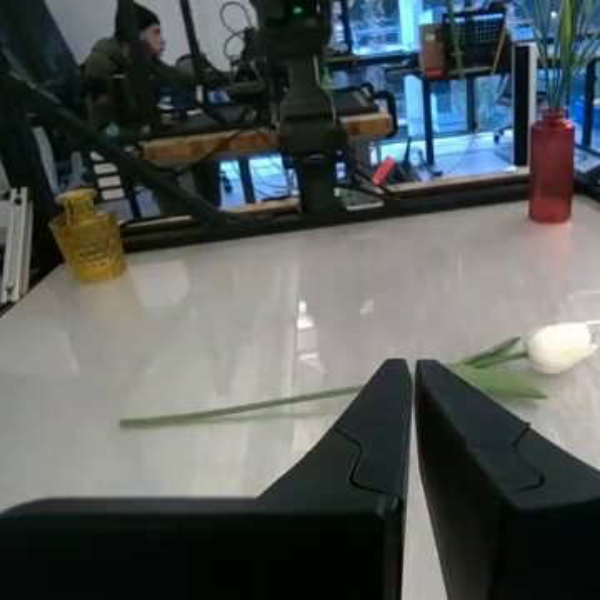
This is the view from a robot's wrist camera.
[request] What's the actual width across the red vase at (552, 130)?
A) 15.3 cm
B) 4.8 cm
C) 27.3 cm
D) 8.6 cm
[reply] B
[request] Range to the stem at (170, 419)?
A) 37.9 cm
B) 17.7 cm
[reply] A
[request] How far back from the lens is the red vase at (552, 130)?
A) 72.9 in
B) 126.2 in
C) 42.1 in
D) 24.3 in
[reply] D
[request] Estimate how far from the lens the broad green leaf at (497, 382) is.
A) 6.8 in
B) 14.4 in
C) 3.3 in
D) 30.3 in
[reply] B
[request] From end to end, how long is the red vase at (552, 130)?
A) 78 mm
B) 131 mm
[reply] B
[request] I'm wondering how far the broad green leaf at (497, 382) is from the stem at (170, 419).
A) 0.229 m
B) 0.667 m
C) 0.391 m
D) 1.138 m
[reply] A
